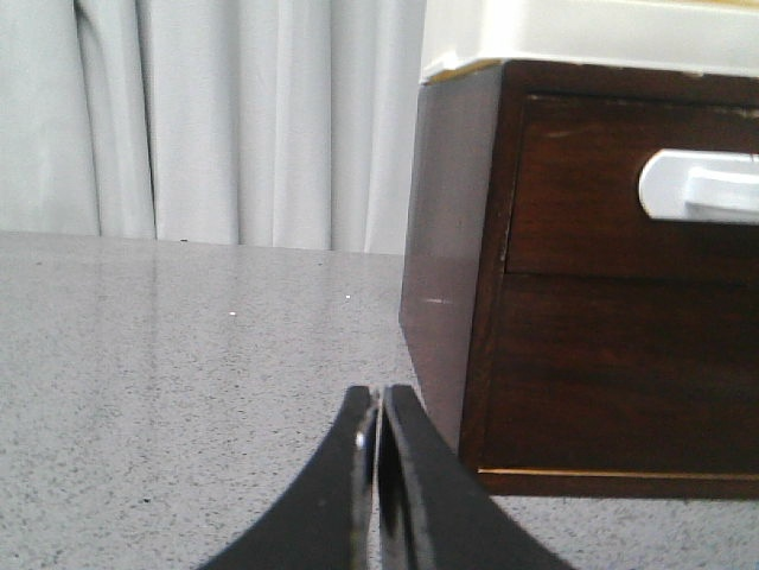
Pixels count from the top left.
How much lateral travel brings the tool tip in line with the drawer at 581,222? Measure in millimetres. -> For the drawer at 581,222: 94 mm right.
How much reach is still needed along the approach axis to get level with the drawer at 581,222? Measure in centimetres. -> Close to 15.8 cm.
